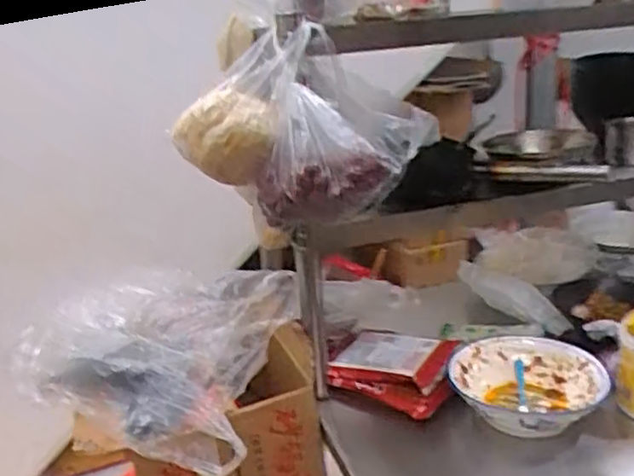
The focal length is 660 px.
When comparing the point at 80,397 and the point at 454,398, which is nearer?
the point at 80,397

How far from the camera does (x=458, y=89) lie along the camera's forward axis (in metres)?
1.72

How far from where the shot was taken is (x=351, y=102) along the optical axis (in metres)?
0.82

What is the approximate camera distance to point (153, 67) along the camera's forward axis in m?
0.84

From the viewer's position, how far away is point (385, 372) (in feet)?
3.48

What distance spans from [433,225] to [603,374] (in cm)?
33.2

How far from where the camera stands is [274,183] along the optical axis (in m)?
0.82

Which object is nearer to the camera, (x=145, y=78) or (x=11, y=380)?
(x=145, y=78)

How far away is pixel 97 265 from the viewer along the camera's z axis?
44.10 inches

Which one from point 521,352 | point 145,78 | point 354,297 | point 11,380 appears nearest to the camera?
point 145,78

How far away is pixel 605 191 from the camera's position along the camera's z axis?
1061mm

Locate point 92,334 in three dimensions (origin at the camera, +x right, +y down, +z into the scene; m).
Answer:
(-0.327, 0.141, 0.961)

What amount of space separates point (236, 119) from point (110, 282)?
16.14 inches

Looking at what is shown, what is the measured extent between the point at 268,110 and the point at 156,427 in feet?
1.48

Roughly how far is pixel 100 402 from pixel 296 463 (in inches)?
12.50

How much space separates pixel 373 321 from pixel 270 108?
0.53m

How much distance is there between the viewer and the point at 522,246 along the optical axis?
135.2 cm

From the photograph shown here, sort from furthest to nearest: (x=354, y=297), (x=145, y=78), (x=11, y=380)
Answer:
(x=354, y=297) → (x=11, y=380) → (x=145, y=78)

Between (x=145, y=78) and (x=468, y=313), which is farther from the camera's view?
(x=468, y=313)

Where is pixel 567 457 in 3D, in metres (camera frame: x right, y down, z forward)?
(0.343, 0.300, 0.903)

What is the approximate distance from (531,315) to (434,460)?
34.7 centimetres

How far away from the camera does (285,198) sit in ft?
2.70

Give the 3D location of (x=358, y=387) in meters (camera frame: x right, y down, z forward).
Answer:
(0.067, 0.242, 1.069)
